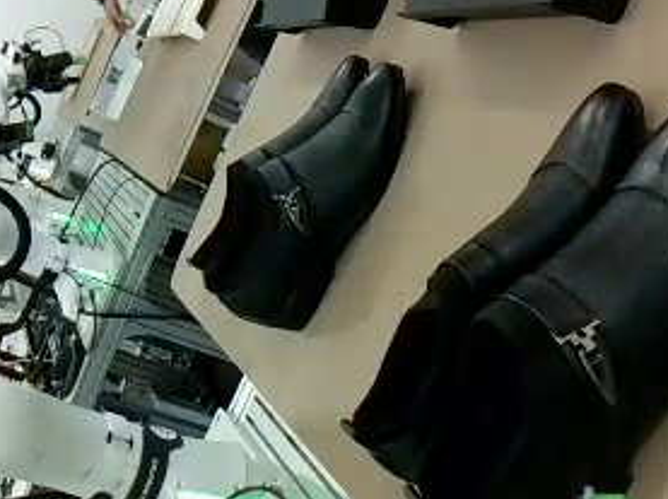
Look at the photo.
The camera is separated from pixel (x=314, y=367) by 0.778m.
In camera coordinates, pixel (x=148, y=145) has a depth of 2.197m.
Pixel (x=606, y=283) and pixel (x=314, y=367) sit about 0.399m from each other.
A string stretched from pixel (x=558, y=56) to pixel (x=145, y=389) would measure 2.092m.
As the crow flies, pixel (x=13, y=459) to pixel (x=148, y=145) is 1.377m.
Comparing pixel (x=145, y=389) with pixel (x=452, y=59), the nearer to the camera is pixel (x=452, y=59).
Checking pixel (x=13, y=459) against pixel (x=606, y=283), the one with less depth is pixel (x=606, y=283).
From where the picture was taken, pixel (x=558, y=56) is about 0.637m away.
